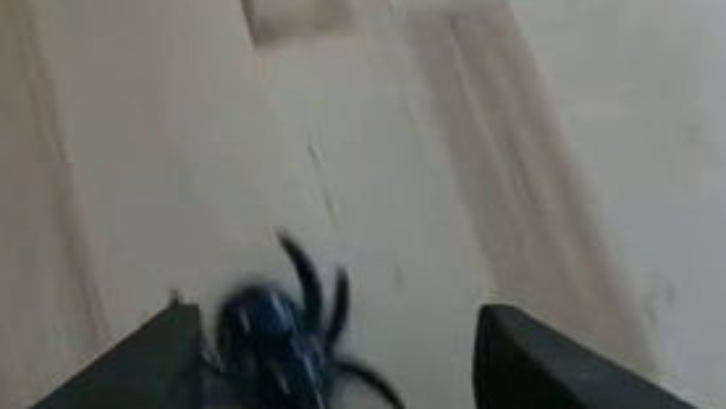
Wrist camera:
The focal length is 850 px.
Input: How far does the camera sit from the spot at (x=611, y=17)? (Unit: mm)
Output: 147 millimetres
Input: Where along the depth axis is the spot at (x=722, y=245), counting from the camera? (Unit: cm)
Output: 13.5 centimetres
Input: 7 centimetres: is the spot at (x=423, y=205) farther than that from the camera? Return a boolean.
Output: true
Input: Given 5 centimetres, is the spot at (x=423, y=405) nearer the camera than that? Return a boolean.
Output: false
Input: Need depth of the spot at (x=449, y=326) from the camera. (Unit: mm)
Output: 125 millimetres
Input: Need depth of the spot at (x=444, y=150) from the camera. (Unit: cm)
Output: 13.4 centimetres
